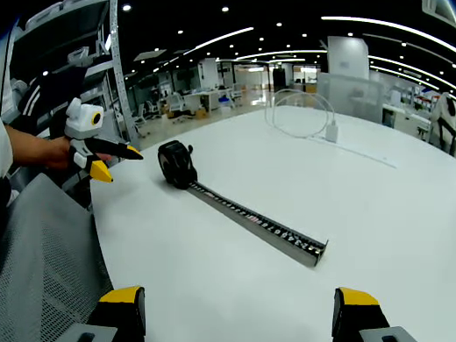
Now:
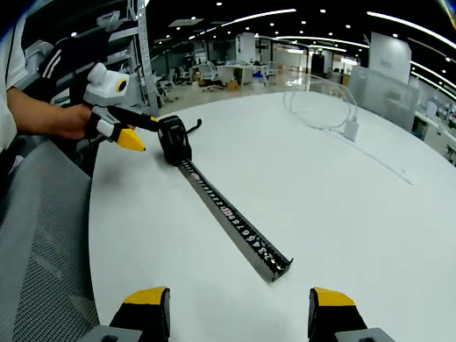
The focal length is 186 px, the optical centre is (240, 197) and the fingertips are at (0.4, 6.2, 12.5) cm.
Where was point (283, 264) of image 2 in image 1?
[320, 248]
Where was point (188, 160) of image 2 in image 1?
[195, 182]
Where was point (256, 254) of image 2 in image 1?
[294, 247]
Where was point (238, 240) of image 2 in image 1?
[274, 240]
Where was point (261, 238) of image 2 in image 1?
[293, 233]
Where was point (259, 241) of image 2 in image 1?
[292, 236]
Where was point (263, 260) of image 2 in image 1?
[303, 250]
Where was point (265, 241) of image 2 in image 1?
[297, 234]
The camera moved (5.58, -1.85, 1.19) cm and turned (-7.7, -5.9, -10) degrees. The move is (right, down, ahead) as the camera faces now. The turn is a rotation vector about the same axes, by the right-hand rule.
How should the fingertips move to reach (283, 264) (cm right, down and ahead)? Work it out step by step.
In image 1: (320, 248)
Lens distortion: too large to triangulate
Estimated depth: about 17.2 cm
Right of the camera: about 4.3 cm
Down from the camera: about 6.7 cm
Offset = (right, down, depth) - fingertips = (4.3, 6.7, 17.2) - (0.4, 6.2, 12.5) = (3.9, 0.5, 4.7) cm
Would closing now pinch that exact spot? no
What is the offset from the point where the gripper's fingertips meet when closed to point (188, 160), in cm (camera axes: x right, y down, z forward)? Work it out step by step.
In image 1: (195, 182)
Lens distortion: too large to triangulate
Estimated depth: about 32.8 cm
Right of the camera: about -9.6 cm
Down from the camera: about -6.7 cm
Offset = (right, down, depth) - fingertips = (-9.6, -6.7, 32.8) - (0.4, 6.2, 12.5) = (-10.0, -12.9, 20.3) cm
Would closing now pinch that exact spot? no
